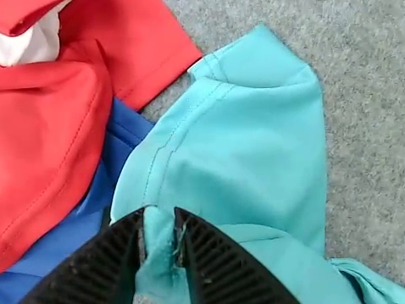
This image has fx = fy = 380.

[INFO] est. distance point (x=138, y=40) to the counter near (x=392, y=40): 17.3 centimetres
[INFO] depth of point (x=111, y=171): 22.8 centimetres
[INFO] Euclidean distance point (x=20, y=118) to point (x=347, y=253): 24.0 centimetres
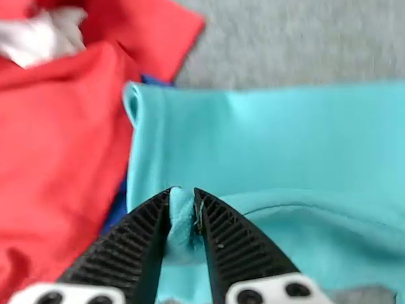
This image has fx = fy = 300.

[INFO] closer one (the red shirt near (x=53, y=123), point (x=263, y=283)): point (x=263, y=283)
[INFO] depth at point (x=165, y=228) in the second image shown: 11.6 centimetres
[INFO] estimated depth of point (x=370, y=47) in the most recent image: 22.5 centimetres
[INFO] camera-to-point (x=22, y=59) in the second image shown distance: 17.9 centimetres
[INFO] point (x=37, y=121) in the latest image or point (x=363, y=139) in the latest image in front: point (x=37, y=121) in the latest image
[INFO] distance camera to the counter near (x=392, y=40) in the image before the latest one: 27.3 centimetres
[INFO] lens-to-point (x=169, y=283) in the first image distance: 13.1 centimetres
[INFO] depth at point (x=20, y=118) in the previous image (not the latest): 18.9 centimetres
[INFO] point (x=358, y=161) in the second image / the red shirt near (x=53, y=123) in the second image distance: 19.2 centimetres
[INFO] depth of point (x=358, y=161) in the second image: 20.6 centimetres
